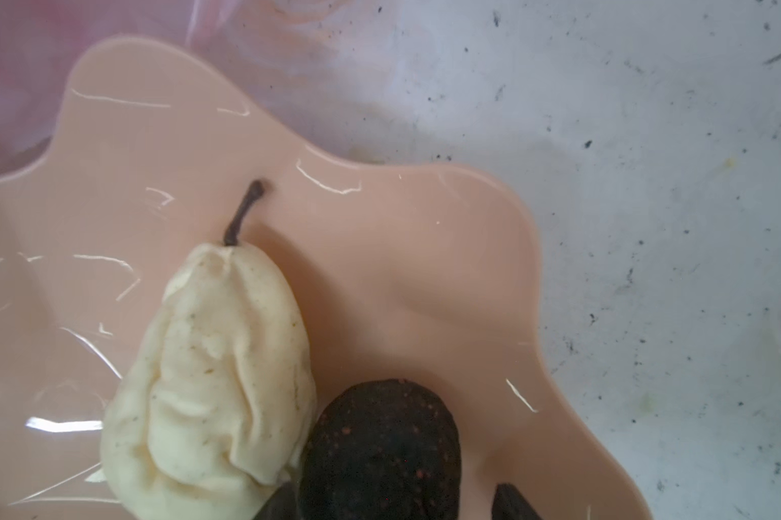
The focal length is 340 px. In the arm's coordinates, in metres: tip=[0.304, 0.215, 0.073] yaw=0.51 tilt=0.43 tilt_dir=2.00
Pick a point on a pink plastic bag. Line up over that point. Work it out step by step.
Pink plastic bag: at (0, 41)
Where the gripper would land: (393, 418)
Offset right in the image ≈ -0.165 m
Offset up in the image ≈ 0.151 m
Image right, in the arm's axes = (cos(yaw), sin(yaw)) = (cos(0.51), sin(0.51)) = (0.873, 0.488)
Image up, in the arm's axes = (-sin(yaw), cos(yaw)) = (-0.488, 0.873)
Move = offset right · image right + offset up · image up = -0.165 · (0.873, 0.488) + 0.151 · (-0.488, 0.873) = (-0.218, 0.051) m
Target = tip + move = (0.304, 0.215) + (-0.218, 0.051) = (0.086, 0.266) m
Distance to move = √((-0.218)² + 0.051²) = 0.224 m
Lined up before moving (within 0.02 m)? 0.224 ≥ 0.02, so no
